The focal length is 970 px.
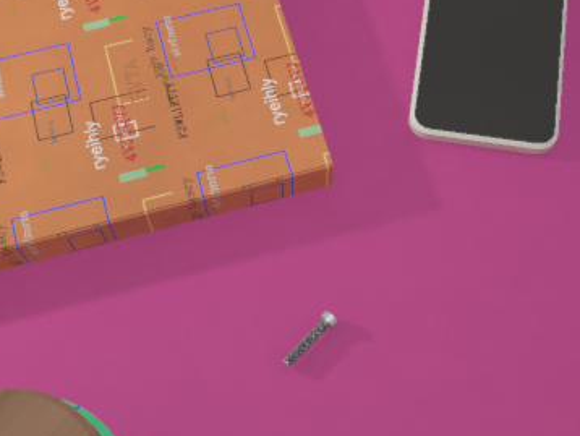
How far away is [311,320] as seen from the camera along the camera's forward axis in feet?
1.409

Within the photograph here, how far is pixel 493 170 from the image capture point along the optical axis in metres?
0.458

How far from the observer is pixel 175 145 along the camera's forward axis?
1.454ft

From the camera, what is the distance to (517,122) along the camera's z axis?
0.459 m

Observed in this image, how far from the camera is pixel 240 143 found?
443mm

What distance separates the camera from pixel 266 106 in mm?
451

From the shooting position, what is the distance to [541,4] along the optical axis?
0.486m
